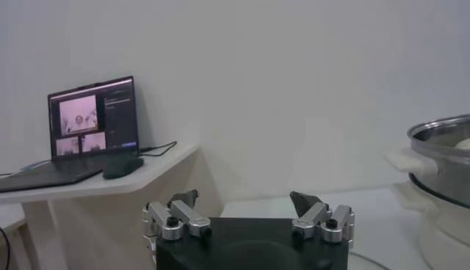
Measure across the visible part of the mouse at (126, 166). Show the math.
Actual size ≈ 9.4 cm
Endpoints: (102, 172), (143, 162)
Size in pixels = sqrt((143 - 102)^2 + (172 - 162)^2) = 42 px
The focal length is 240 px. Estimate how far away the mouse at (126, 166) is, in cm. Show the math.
Distance = focal length * actual size / size in pixels = 240 * 9.4 / 42 = 53.7 cm
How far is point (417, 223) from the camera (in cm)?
50.8
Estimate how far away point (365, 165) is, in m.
0.70
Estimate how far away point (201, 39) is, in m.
0.75
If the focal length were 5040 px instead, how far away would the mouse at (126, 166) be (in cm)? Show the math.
Distance = focal length * actual size / size in pixels = 5040 * 9.4 / 42 = 1128.0 cm
